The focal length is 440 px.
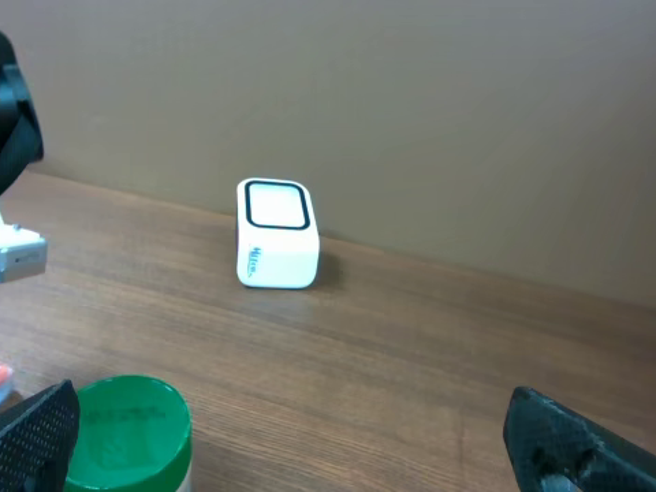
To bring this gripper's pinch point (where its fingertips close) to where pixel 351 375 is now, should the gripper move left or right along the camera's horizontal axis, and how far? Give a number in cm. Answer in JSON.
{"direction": "right", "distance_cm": 2.8}

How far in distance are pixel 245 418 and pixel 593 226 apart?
49.4 cm

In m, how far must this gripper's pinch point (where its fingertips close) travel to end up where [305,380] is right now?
0.285

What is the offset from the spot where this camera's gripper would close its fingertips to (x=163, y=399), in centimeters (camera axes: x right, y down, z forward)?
(-7.5, 4.3, 12.2)

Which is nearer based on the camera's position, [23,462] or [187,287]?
[23,462]

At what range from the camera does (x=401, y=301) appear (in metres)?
0.514

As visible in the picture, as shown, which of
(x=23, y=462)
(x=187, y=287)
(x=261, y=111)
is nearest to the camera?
(x=23, y=462)

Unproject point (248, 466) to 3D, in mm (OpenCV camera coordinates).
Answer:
(-53, 144, 286)

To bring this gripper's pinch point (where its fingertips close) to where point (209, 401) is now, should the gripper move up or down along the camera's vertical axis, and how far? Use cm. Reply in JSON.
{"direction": "down", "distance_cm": 8.3}

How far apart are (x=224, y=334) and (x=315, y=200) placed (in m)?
0.276

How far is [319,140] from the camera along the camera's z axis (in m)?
0.588

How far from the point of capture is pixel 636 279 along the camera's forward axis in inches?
23.63

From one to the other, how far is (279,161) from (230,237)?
125mm

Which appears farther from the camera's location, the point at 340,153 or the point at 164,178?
the point at 164,178

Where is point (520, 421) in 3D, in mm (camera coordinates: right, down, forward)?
(39, 36, 93)

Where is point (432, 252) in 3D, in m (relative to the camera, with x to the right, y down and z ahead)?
(0.143, 0.009, 0.629)

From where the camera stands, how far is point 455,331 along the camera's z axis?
0.478 m

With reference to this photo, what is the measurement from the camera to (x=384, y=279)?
0.555 meters

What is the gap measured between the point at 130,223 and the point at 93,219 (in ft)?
0.162

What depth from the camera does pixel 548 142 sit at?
547 mm

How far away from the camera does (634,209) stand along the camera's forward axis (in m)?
0.564

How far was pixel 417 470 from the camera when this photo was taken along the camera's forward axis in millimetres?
310

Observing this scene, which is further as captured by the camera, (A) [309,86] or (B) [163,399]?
(A) [309,86]

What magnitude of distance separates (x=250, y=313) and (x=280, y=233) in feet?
0.314

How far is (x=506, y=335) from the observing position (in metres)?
0.488

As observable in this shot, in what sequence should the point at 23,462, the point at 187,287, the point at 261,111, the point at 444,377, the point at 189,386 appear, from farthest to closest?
the point at 261,111, the point at 187,287, the point at 444,377, the point at 189,386, the point at 23,462

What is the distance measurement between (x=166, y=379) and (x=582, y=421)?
12.66 inches
